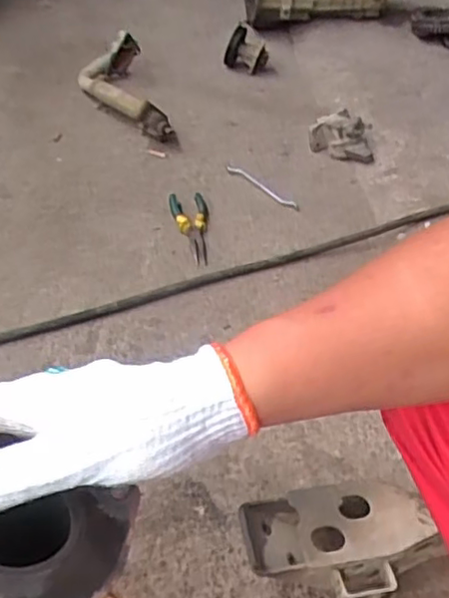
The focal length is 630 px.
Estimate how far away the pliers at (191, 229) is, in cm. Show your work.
Edge pixels: (196, 192), (205, 265)
True span parallel to the image plane: about 13.3 cm
Apparent span = sqrt((205 - 196)^2 + (265 - 192)^2) = 74 px
Distance from the camera = focal length * true span / apparent span = 630 * 13.3 / 74 = 113.2 cm
